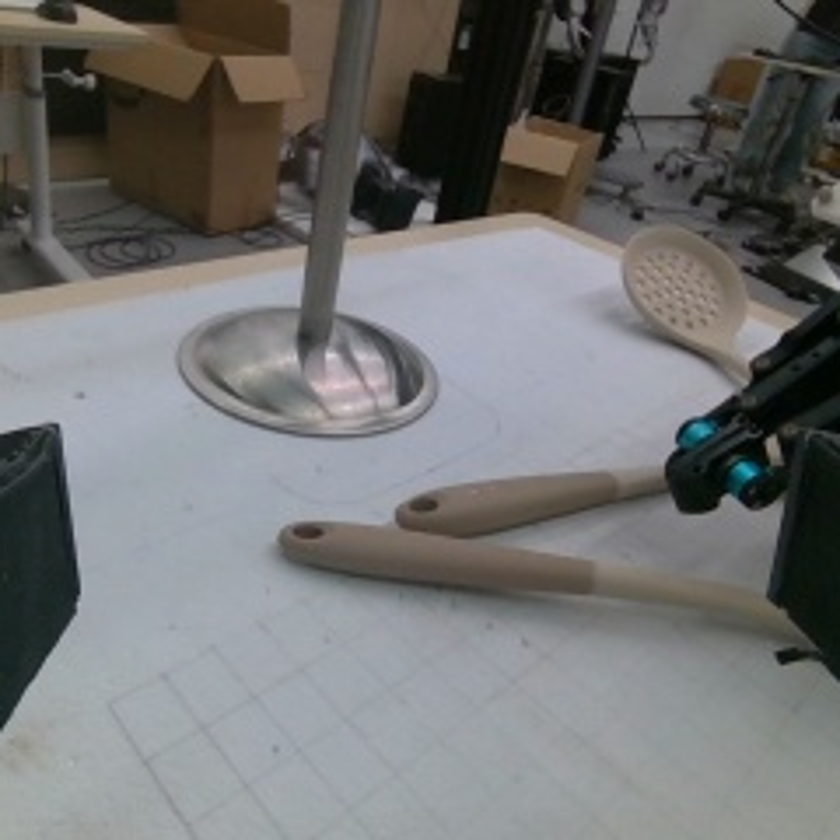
check: width of the round skimmer spoon < 2 in? Answer: No
What's the as-the-crow-flies distance from the round skimmer spoon at (680, 292) to the solid spatula at (481, 565)? Give it in inches. Number only. Answer: 14.4
Could you figure out which of the solid spatula at (481, 565) and the round skimmer spoon is farther away? Answer: round skimmer spoon
Depth of the slotted spatula at (533, 505) from the viewer? Give it in inches. Number only. Answer: 13.4
